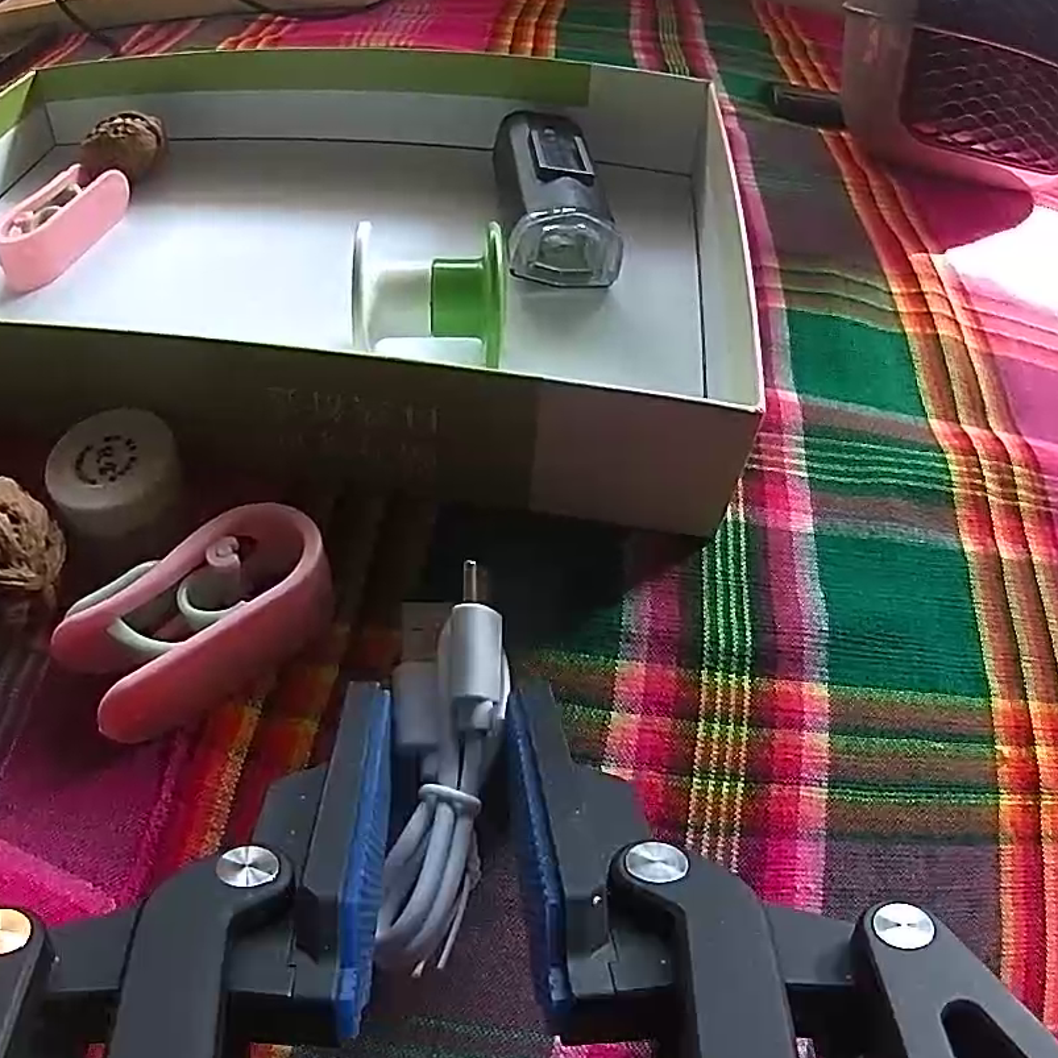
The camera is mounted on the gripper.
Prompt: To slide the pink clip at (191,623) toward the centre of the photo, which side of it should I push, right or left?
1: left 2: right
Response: 1

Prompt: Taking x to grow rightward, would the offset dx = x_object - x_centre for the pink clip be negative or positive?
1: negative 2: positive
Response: 1

